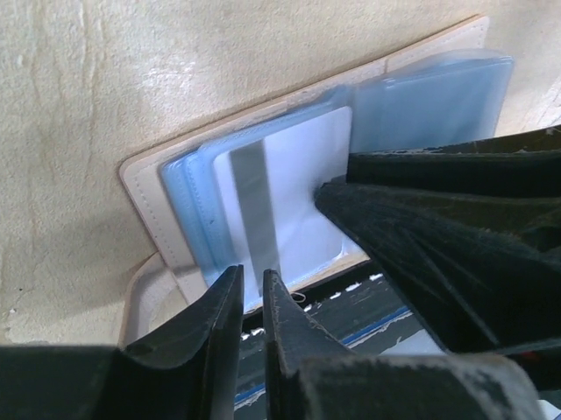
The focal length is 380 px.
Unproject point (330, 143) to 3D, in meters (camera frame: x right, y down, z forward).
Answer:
(0.019, -0.026, 0.146)

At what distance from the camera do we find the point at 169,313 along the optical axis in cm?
16.4

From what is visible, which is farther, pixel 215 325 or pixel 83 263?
pixel 83 263

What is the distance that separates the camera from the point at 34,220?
0.109m

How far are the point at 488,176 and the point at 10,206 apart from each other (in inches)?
5.71

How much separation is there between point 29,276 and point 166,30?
0.088m

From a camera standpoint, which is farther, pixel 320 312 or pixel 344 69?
pixel 320 312

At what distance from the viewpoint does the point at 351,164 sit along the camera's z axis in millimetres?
155

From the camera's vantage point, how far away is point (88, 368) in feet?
0.101

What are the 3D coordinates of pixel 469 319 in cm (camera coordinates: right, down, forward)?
(6.6, 3.8, 13.1)

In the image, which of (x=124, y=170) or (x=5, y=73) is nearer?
(x=5, y=73)

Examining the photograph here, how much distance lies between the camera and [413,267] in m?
0.138

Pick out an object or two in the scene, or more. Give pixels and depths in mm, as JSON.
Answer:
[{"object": "card", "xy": [286, 197], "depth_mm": 150}]

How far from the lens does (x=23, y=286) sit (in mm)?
119

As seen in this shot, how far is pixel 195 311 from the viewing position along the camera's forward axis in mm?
96

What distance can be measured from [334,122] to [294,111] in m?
0.017

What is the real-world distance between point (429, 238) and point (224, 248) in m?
0.076

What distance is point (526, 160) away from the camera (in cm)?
11.4
